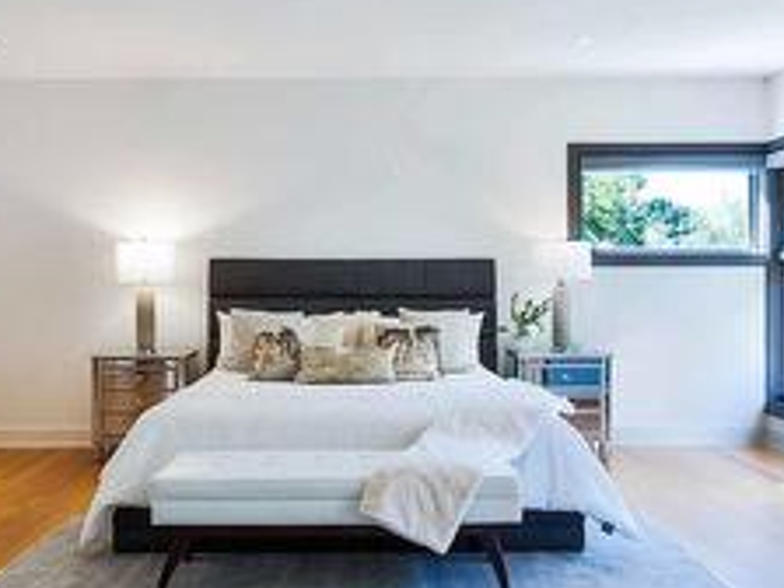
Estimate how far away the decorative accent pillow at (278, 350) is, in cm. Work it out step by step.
Edge pixels: (281, 326), (281, 381)
Physical size ≈ 32.2 cm
Size in pixels = 381 - 326 = 55 px
Focal length ≈ 840 px
Depth = focal length * physical size / size in pixels = 840 * 32.2 / 55 = 491.8 cm
